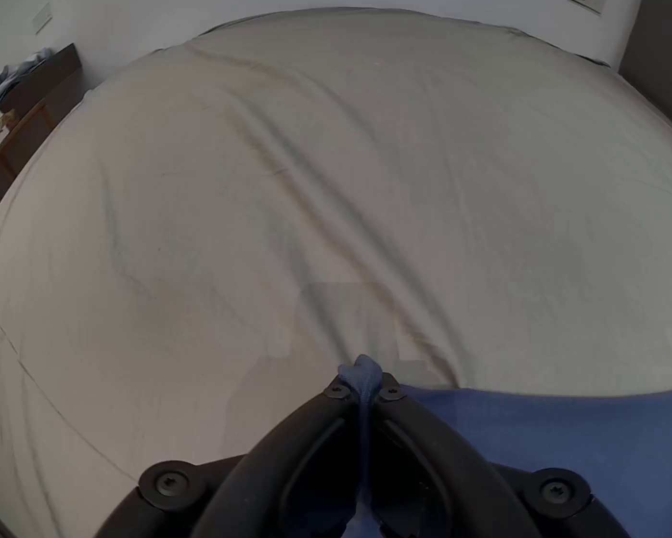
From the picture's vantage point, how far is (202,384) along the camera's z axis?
0.120 m

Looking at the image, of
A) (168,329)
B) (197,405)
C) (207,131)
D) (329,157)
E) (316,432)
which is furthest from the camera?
(207,131)

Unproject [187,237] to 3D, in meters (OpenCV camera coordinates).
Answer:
(-0.098, -0.019, 0.165)

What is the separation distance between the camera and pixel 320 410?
3.19 inches

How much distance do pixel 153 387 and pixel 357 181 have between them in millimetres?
176

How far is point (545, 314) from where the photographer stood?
0.118 m

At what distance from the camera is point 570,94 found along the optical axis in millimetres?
269

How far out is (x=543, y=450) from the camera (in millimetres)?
87

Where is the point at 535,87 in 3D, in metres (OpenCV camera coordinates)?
(0.284, -0.265, 0.266)

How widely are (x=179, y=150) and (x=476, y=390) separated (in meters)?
0.298

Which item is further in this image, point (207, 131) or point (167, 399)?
point (207, 131)

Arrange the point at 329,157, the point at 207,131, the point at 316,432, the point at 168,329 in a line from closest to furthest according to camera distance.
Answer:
1. the point at 316,432
2. the point at 168,329
3. the point at 329,157
4. the point at 207,131

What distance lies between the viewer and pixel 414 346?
12.0 cm

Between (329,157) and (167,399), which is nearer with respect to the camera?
(167,399)

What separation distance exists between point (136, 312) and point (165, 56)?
0.867 metres

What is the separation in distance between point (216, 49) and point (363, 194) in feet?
1.960

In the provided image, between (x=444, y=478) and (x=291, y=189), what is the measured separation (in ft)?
0.567

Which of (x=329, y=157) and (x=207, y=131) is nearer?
(x=329, y=157)

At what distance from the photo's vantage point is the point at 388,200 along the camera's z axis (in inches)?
6.50

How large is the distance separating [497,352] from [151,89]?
620 millimetres

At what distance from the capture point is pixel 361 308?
132 mm

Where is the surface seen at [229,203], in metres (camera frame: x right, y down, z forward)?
(-0.074, -0.044, 0.177)

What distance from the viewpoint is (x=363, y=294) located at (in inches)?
5.33
